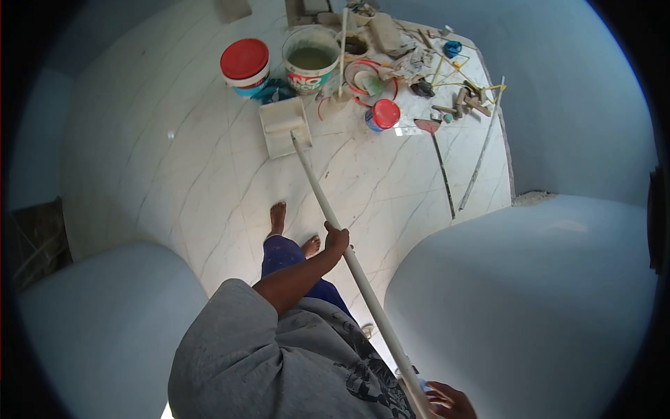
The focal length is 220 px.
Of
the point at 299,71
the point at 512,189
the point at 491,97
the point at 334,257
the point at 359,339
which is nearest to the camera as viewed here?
the point at 359,339

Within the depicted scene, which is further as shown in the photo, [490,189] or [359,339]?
[490,189]

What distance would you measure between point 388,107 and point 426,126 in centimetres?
43.9

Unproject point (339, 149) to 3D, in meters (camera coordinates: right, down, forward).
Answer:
(0.028, -0.443, 1.341)

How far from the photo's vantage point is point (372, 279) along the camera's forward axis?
59.82 inches

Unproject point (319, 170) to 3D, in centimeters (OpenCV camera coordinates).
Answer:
(-10.5, -30.6, 135.7)

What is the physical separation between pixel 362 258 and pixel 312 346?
1174mm

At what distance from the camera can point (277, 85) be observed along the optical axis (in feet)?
3.92

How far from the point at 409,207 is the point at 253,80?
1327mm

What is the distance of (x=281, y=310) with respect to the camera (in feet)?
1.34

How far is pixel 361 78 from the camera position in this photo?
1.27 meters

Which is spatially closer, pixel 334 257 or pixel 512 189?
pixel 334 257

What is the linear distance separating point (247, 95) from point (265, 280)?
122.4 centimetres

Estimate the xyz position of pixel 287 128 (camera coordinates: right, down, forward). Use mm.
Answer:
(-288, -539, 1195)

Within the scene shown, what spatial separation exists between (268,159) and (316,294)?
97.8 centimetres

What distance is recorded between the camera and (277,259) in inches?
27.77

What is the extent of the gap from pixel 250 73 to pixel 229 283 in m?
1.11

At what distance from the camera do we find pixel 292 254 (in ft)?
2.56

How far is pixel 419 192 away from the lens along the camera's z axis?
147.5 cm

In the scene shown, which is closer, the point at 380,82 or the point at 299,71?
the point at 299,71

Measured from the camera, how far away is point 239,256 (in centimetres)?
130.5

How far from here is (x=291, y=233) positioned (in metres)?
1.35

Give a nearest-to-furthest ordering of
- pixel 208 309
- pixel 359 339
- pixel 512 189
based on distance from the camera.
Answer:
1. pixel 208 309
2. pixel 359 339
3. pixel 512 189
